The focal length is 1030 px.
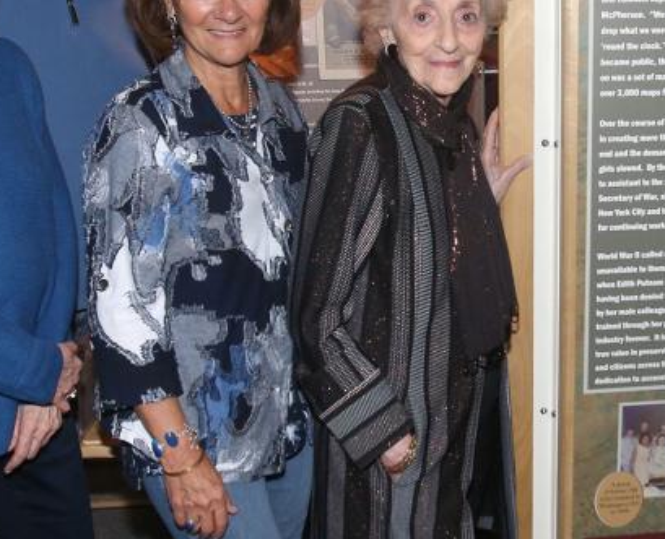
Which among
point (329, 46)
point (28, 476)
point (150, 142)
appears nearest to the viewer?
point (150, 142)

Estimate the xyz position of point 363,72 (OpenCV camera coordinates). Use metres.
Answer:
(0.10, -0.57, 3.03)

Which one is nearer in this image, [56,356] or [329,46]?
[56,356]

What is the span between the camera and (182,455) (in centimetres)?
166

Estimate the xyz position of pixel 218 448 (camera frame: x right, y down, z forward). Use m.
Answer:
(-0.18, 0.29, 1.71)

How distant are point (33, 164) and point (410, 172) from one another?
0.63m

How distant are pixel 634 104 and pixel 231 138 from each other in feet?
2.46

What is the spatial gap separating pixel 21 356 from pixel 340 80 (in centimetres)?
161

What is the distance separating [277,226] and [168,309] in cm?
22

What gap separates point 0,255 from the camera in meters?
1.75

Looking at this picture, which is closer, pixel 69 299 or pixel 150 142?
pixel 150 142

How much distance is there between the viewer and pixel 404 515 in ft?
5.74

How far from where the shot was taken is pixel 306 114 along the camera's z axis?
3.11 meters

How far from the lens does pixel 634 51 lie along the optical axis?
1.85m

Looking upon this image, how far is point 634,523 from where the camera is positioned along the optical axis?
209cm

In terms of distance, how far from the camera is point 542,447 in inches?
83.4

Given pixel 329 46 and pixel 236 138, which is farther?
pixel 329 46

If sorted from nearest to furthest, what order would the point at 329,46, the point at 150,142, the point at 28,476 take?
1. the point at 150,142
2. the point at 28,476
3. the point at 329,46

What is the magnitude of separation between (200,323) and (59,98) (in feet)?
2.59

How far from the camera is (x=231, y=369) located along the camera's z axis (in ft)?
5.55

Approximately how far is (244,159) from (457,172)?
35 centimetres

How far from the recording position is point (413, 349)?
5.58 ft

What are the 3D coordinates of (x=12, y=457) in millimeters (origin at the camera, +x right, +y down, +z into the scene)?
(-530, 317, 1827)
